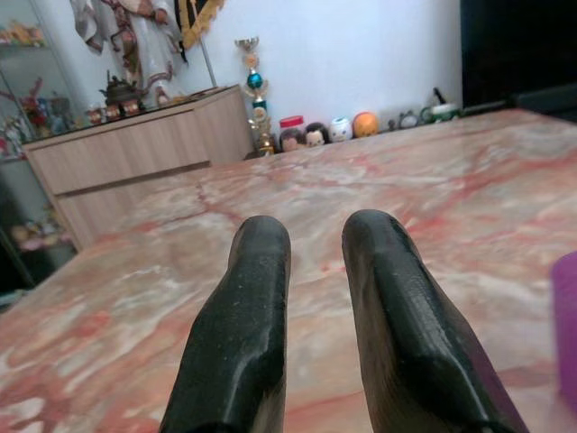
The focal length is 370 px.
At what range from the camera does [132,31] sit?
4.147 ft

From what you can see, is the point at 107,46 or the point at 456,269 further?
the point at 107,46

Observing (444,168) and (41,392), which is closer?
(41,392)

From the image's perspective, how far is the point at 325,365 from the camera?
27.9 centimetres

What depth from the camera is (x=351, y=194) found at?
0.591 m

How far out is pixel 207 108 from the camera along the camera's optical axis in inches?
44.56

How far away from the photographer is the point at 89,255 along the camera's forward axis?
60.5 centimetres

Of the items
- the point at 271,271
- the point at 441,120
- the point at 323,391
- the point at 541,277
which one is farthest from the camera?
the point at 441,120

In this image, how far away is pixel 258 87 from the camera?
153.7cm

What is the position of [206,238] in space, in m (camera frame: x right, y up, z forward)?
(-0.123, -0.033, 0.559)

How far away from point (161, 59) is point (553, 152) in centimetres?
122.9

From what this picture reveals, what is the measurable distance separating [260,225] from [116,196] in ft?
3.973

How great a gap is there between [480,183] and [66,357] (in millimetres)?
546

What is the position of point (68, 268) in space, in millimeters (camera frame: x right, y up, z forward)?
(-344, -81, 578)

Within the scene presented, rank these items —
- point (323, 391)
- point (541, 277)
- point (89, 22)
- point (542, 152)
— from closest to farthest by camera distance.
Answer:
point (323, 391)
point (541, 277)
point (542, 152)
point (89, 22)

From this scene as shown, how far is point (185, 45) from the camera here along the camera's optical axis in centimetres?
152.1

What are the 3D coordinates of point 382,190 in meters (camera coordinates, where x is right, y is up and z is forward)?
(0.147, 0.040, 0.574)

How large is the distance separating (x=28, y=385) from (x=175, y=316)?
0.138 meters

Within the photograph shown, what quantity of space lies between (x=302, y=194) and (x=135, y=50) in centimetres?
101.2

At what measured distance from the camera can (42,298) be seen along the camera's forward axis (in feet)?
1.646

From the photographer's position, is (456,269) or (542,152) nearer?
(456,269)

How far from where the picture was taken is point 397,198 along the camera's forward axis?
20.96 inches

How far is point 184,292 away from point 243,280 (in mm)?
378
